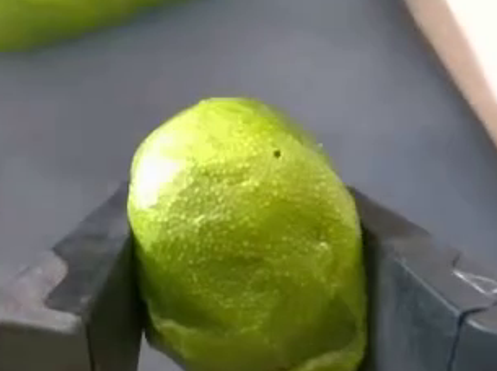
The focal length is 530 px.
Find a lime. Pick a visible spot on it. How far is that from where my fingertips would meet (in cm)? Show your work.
Where the fingertips would meet: pixel (239, 208), depth ≈ 11.0 cm
Lime: pixel (241, 207), depth ≈ 7.7 cm
Forward = object depth − fingertip depth = 7.7 − 11.0 = -3.3 cm
Right of the fingertips ≈ -0.3 cm
Down from the fingertips ≈ -0.6 cm
Total distance = √(forward² + right² + down²) = √((-3.3)² + (-0.3)² + (-0.6)²) = 3.4 cm
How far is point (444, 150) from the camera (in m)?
0.139
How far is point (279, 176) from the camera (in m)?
0.080
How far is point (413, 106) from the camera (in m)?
0.140
